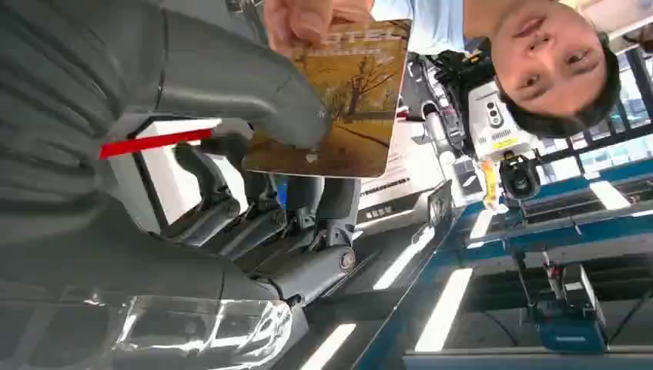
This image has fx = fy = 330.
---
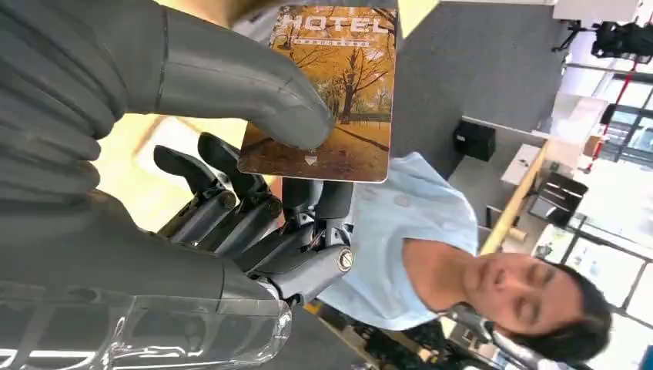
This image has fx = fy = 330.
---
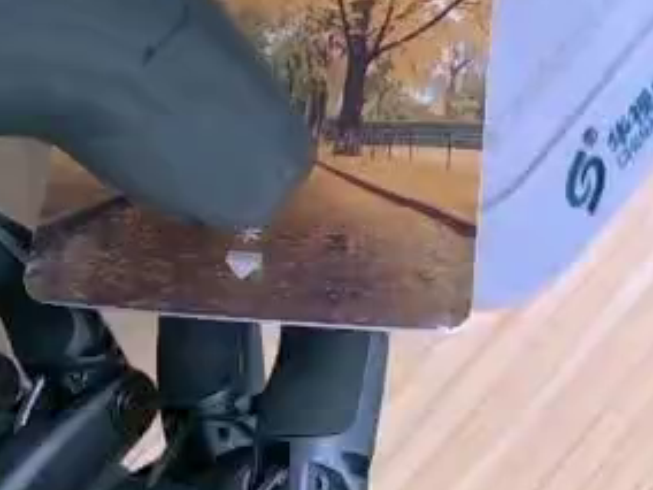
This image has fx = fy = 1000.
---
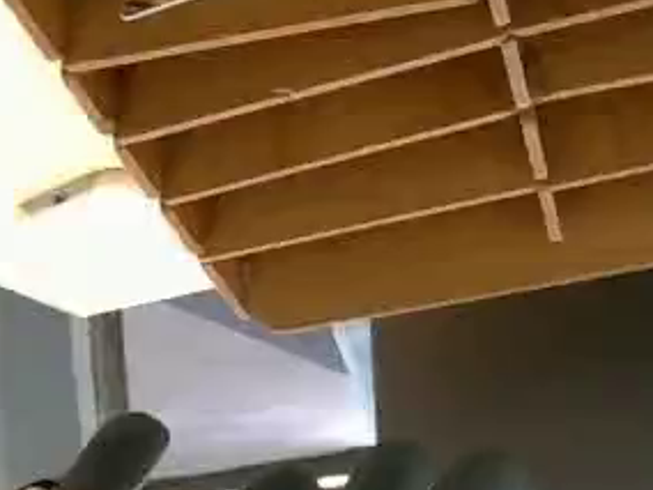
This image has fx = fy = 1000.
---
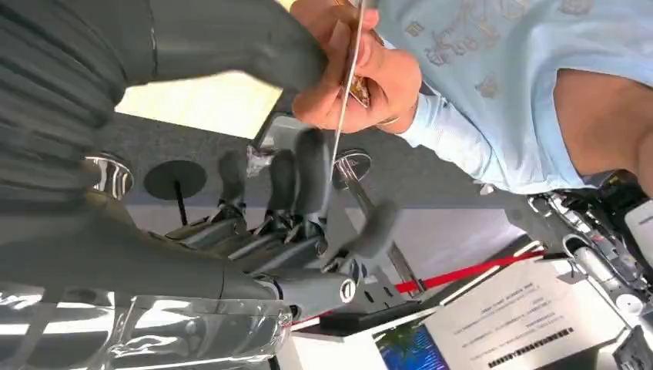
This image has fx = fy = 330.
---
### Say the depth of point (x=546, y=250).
I'd say 2.59 m.

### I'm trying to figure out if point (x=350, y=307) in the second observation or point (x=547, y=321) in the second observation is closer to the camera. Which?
Point (x=547, y=321) in the second observation is closer to the camera.

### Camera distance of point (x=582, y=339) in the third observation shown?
Around 0.20 m.

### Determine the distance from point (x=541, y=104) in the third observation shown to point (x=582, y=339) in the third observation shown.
~0.06 m

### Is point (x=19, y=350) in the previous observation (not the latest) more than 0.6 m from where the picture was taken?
yes

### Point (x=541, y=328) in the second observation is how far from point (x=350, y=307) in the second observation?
Estimated: 0.37 m.

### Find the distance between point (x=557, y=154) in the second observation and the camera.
Close to 2.26 m.

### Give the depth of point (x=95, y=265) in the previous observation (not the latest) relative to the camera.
I'd estimate 0.64 m.

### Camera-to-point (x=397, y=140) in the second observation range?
Roughly 2.17 m.

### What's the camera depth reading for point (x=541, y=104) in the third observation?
About 0.17 m from the camera.

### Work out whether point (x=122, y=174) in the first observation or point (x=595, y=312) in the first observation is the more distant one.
I think point (x=122, y=174) in the first observation.

